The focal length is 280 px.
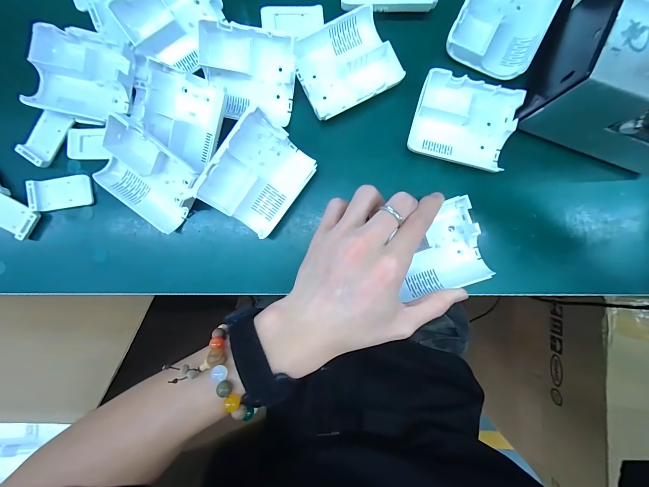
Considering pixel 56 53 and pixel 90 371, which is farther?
pixel 90 371

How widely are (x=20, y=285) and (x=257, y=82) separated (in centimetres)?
29.6

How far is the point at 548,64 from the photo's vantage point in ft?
0.720

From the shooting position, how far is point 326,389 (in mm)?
340

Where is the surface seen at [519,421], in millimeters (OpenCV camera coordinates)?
(480, 439, 684)

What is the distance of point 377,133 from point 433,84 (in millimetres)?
57

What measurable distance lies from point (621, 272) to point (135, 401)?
40.7cm

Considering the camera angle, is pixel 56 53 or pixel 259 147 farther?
pixel 56 53

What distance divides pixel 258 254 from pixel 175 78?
0.539 ft

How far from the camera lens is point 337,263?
0.191 m

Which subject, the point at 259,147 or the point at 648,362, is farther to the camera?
the point at 648,362

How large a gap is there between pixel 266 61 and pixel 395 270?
20.6cm

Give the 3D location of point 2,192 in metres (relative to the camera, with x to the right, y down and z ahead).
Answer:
(-0.303, -0.047, 0.261)

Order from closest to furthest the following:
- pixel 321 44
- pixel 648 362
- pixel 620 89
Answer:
pixel 620 89
pixel 321 44
pixel 648 362

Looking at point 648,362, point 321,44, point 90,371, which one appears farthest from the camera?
point 90,371

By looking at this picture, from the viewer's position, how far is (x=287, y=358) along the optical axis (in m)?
0.184

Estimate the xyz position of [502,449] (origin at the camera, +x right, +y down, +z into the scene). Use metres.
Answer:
(0.486, 0.561, 0.757)

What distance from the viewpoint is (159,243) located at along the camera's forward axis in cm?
25.9

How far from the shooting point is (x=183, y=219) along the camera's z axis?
0.258 metres

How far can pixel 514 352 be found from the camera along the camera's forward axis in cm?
66.7

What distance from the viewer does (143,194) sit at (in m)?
0.253

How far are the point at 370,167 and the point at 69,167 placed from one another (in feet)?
0.921

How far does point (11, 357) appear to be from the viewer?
29.6 cm
